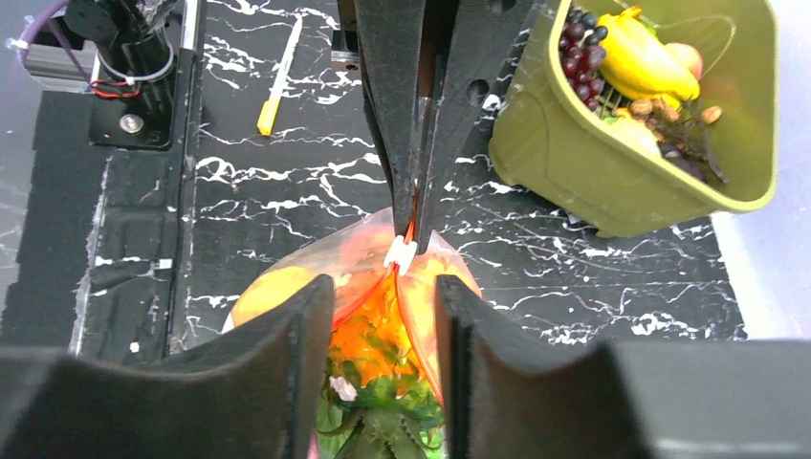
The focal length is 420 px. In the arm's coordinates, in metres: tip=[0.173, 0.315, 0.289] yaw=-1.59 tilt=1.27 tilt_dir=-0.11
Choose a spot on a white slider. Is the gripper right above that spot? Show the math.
White slider: at (401, 253)
Where the gripper would land: (367, 296)
Gap right in the picture ≈ 0.012 m
Gap up in the picture ≈ 0.017 m
Picture right, in the arm's axes = (cos(yaw), sin(yaw)) = (cos(-1.59), sin(-1.59)) = (-0.019, -1.000)
Picture up, in the arm's axes = (-sin(yaw), cos(yaw)) = (1.000, -0.019)
Move = gap right × picture right + gap up × picture up = 0.012 × (-0.019, -1.000) + 0.017 × (1.000, -0.019) = (0.017, -0.012) m
Target = tip + move = (0.173, 0.315) + (0.017, -0.012) = (0.190, 0.303) m
Length of the move = √(0.017² + (-0.012)²) = 0.021 m
Lined up (within 0.02 m)? 0.021 ≥ 0.02, so no
